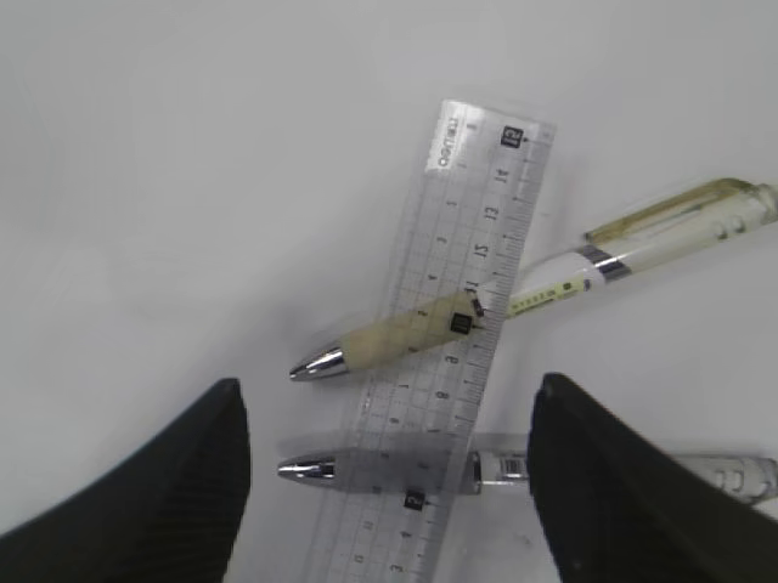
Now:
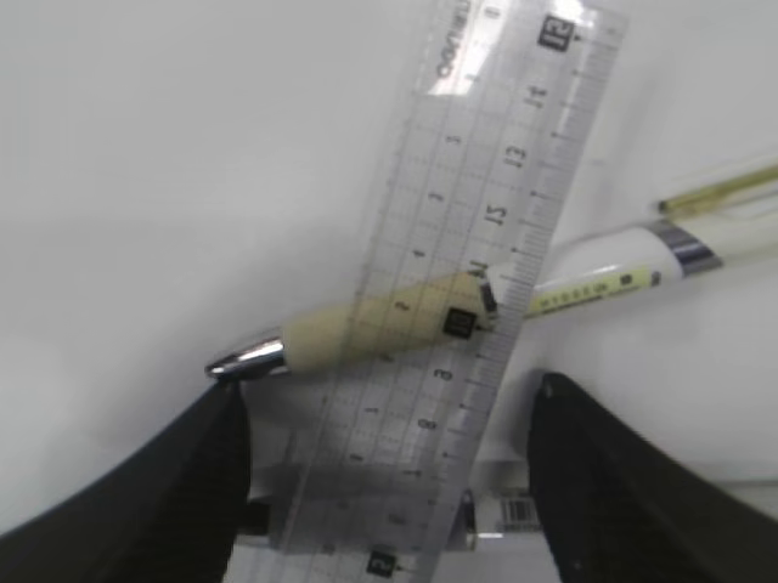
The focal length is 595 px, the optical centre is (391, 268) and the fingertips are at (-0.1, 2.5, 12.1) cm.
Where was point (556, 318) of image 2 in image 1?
[524, 317]
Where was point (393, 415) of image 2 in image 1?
[418, 390]
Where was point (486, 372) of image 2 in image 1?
[481, 357]
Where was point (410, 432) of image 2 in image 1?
[431, 401]
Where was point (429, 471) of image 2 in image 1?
[445, 429]
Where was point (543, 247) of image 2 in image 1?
[514, 270]
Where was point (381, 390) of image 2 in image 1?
[410, 372]
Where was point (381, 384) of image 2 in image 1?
[409, 368]
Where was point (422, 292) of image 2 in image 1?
[435, 303]
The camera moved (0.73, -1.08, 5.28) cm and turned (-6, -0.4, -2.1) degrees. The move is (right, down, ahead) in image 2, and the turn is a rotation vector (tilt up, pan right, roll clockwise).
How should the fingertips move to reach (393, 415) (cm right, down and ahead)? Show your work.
Same point in image 1: (418, 390)
Lens distortion: small
Without the rotation = (418, 390) rotated by (6, 0.4, 2.1) degrees = (418, 327)
Parallax in y = 327 - 415 = -88 px
Pixels from centre = 327 - 268 = 59 px
Depth = (focal length * move down - pixels from centre * move ahead) / parallax = (595 * (-1.08) - 59 * 5.28) / (-88) = (-642.6 - 311.52) / (-88) = -954.12 / (-88) = 10.8 cm
Right of the camera = (x - centre x) * depth / focal length = (393 - 391) * 10.8 / 595 = 0.0 cm
Down from the camera = (y - centre y) * depth / focal length = (415 - 268) * 10.8 / 595 = 2.7 cm
Offset = (right, down, depth) - fingertips = (0.0, 2.7, 10.8) - (-0.1, 2.5, 12.1) = (0.1, 0.2, -1.3) cm
Between the fingers? yes
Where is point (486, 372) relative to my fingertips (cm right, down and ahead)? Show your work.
Same point in image 1: (481, 357)
Lens distortion: small
Without the rotation = (481, 357) rotated by (6, 0.4, 2.1) degrees = (482, 297)
Parallax in y = 297 - 372 = -75 px
Pixels from centre = 297 - 268 = 29 px
Depth = (focal length * move down - pixels from centre * move ahead) / parallax = (595 * (-1.08) - 29 * 5.28) / (-75) = (-642.6 - 153.12) / (-75) = -795.72 / (-75) = 10.6 cm
Right of the camera = (x - centre x) * depth / focal length = (486 - 391) * 10.6 / 595 = 1.7 cm
Down from the camera = (y - centre y) * depth / focal length = (372 - 268) * 10.6 / 595 = 1.9 cm
Offset = (right, down, depth) - fingertips = (1.7, 1.9, 10.6) - (-0.1, 2.5, 12.1) = (1.8, -0.6, -1.5) cm
Between the fingers? maybe
